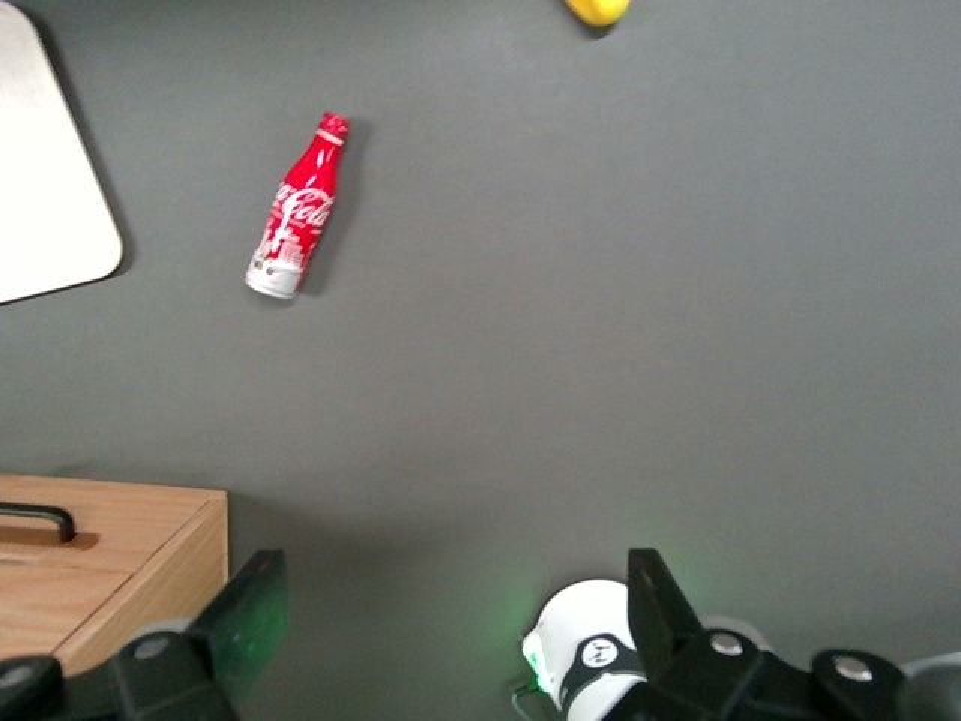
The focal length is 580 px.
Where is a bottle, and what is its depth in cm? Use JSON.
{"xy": [302, 206], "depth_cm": 56.5}
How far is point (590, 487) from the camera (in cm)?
69.2
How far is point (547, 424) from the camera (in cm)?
67.2
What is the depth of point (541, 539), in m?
0.707
